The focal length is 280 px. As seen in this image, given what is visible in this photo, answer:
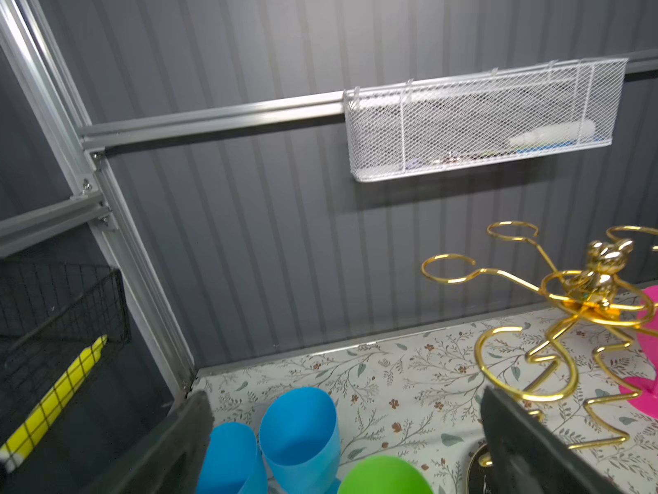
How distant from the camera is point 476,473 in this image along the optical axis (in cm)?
34.7

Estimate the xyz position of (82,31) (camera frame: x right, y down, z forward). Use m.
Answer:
(-0.354, -0.291, 0.426)

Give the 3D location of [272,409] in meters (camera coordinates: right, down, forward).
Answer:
(-0.063, 0.173, 0.320)

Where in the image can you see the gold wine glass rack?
(605, 264)

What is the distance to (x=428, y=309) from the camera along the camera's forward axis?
0.642 m

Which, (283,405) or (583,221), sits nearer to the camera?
(283,405)

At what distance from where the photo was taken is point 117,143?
0.459 m

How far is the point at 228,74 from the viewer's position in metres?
0.450

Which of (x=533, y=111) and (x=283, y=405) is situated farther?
(x=533, y=111)

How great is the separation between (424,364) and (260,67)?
572 mm

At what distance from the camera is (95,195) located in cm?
47.2

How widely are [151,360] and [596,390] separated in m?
0.807

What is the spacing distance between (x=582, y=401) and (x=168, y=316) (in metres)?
0.765

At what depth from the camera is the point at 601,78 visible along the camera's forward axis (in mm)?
355

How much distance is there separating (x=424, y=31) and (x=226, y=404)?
0.703 m

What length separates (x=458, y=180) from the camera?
528 mm

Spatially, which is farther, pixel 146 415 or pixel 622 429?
pixel 146 415

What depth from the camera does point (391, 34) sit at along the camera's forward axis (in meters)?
0.435
